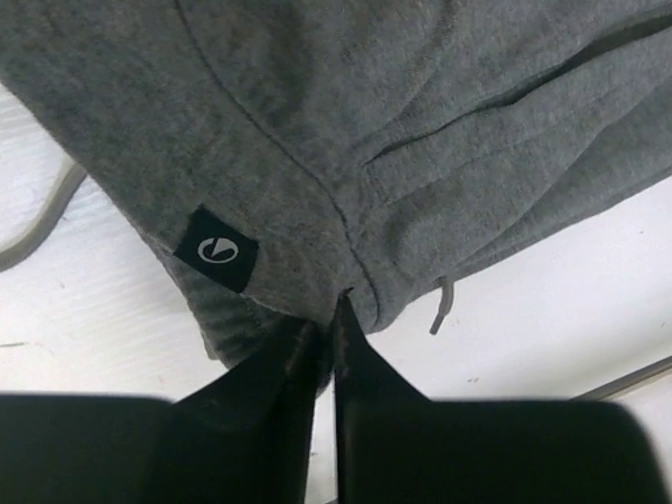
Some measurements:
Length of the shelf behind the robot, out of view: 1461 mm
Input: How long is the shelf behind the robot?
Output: 1461 mm
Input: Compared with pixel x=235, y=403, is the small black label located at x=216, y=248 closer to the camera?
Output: No.
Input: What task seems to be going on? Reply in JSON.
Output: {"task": "handling a grey garment, perhaps to fold or straighten it"}
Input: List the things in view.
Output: A grey garment with a dark logo label, dark gripper fingers, grey cord-like strips and a white surface.
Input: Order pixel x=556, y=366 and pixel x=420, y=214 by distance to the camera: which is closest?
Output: Pixel x=420, y=214.
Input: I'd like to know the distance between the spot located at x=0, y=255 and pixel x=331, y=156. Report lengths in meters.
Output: About 0.125 m.
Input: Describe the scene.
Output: A piece of grey fabric clothing lies bunched on a white surface, with a small dark label bearing a light round logo near its edge. Two dark gripper fingers reach in from the bottom and meet at the cloth. Grey cord-like strips are also visible on the surface at the left and lower right.
